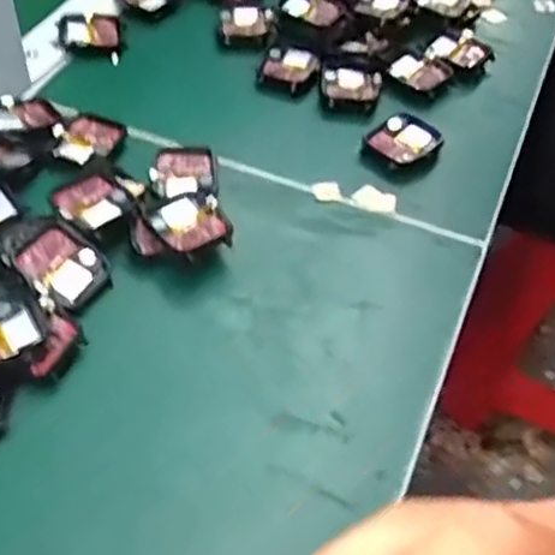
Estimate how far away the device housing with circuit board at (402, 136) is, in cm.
46.5
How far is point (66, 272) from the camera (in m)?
0.379
